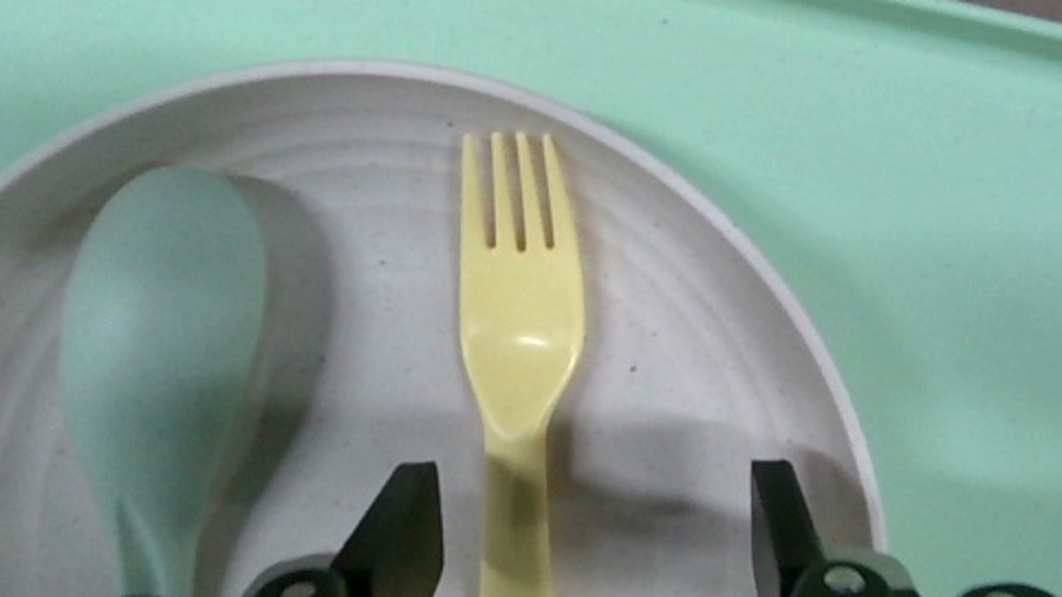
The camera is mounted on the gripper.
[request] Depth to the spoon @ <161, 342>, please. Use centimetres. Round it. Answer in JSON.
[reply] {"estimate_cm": 15}
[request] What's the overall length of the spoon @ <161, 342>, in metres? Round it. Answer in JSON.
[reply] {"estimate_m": 0.07}
